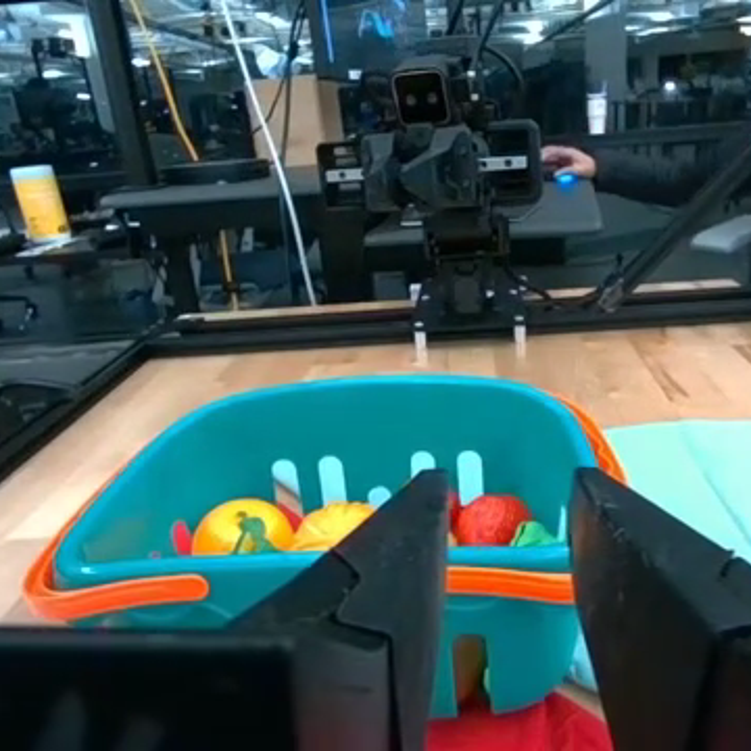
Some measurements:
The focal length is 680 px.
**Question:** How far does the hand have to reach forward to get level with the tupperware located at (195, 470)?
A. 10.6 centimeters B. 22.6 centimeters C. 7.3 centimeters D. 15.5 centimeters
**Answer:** B.

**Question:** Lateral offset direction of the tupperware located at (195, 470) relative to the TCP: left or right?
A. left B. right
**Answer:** A.

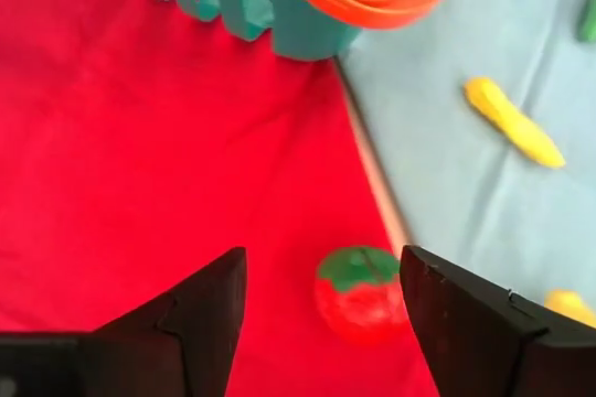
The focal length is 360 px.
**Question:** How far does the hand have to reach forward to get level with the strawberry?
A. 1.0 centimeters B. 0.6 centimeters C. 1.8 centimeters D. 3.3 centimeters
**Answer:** D.

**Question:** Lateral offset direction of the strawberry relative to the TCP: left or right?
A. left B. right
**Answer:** B.

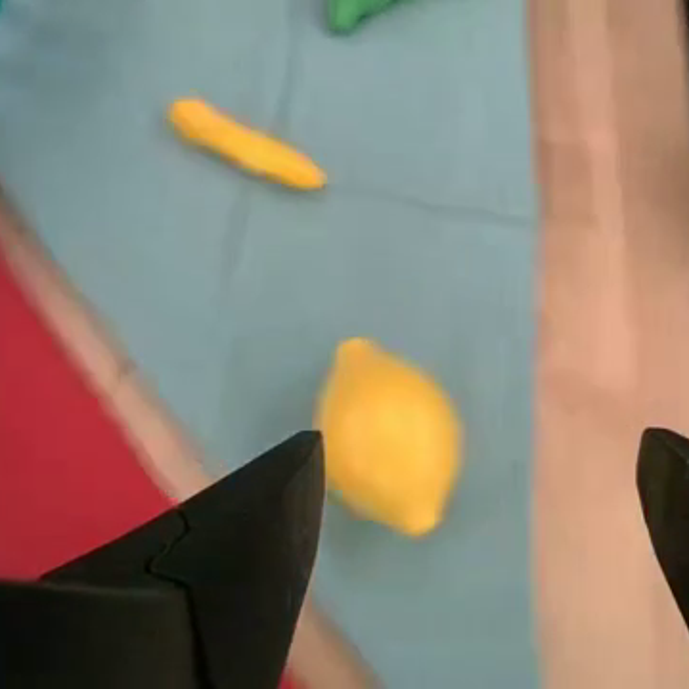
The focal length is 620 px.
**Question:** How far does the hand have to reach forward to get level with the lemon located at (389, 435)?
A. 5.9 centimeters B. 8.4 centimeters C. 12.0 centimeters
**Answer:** A.

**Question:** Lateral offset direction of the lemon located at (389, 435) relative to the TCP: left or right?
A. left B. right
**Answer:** A.

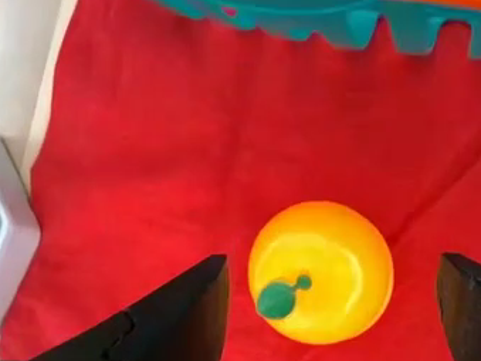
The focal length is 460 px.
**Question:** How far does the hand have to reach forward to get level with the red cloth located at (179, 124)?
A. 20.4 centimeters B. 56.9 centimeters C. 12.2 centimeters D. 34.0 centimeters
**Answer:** C.

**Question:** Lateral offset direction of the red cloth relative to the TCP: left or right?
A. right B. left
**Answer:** B.

